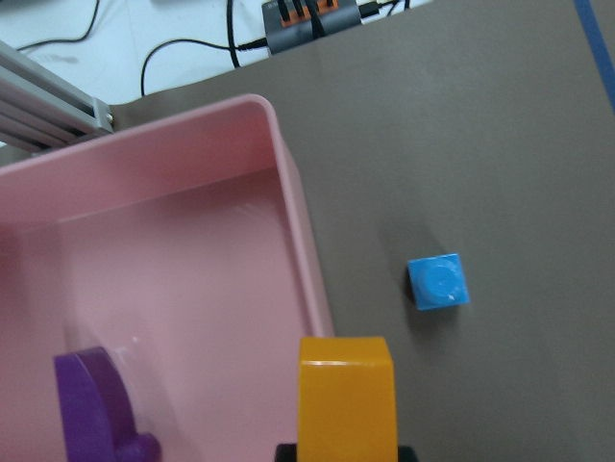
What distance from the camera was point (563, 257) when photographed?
0.299 m

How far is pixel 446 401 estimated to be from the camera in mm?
300

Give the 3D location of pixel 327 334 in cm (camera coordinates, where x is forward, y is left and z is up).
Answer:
(26.1, -1.1, -6.1)

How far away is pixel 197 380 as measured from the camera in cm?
33.3

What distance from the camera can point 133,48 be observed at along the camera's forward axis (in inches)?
21.82

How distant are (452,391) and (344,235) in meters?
0.130

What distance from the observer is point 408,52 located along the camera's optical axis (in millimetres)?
341

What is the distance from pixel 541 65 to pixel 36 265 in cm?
42.9

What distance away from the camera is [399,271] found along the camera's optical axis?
0.318 m

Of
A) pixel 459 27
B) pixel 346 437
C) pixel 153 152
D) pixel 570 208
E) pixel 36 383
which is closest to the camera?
pixel 346 437

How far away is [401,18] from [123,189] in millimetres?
250

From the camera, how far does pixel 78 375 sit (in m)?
0.335

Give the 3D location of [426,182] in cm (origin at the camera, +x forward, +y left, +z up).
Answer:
(32.4, -8.6, 3.4)

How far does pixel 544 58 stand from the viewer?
1.052 ft

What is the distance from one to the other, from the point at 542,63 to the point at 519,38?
25 millimetres

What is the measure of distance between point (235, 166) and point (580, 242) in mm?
246

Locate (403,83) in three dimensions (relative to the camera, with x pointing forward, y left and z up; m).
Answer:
(0.338, -0.072, 0.111)

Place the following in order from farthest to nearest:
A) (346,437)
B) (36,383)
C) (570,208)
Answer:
(36,383)
(570,208)
(346,437)

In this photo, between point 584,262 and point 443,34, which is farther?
point 443,34

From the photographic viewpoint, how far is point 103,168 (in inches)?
11.51

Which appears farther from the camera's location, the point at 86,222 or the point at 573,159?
the point at 86,222

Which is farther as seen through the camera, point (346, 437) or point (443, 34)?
point (443, 34)

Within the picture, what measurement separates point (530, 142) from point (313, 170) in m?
0.157
